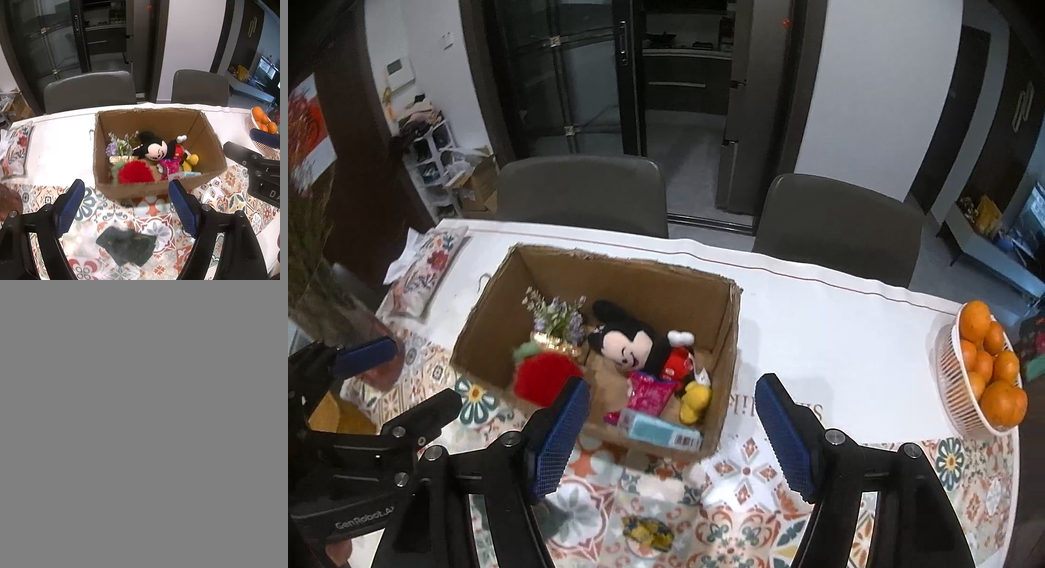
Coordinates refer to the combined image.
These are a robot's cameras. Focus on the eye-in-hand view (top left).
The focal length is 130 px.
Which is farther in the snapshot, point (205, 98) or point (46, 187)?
point (205, 98)

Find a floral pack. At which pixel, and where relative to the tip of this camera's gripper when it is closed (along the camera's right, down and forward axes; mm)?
(14, 150), offset (-390, -12, 157)

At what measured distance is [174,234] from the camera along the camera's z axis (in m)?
0.257

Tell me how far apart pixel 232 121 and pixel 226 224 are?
61.4 cm

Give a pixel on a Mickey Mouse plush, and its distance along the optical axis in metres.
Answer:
(156,148), 0.311 metres

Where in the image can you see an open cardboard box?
(149,189)

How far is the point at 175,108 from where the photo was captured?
0.277 m

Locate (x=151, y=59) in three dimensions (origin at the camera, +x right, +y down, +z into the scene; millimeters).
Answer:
(144, -875, 1243)

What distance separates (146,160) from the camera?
14.30 inches

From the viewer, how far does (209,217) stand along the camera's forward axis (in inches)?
2.53

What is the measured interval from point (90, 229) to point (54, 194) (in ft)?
0.445

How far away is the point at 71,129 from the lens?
16.26 inches

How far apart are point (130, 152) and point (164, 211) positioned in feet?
0.564

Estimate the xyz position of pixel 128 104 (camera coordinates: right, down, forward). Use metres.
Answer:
(-0.043, -0.141, 0.510)

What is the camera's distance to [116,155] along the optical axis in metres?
0.296

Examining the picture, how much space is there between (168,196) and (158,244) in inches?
4.98

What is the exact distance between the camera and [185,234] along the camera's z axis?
256 mm

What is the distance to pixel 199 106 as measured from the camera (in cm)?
52.9

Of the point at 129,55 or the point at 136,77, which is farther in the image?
the point at 136,77
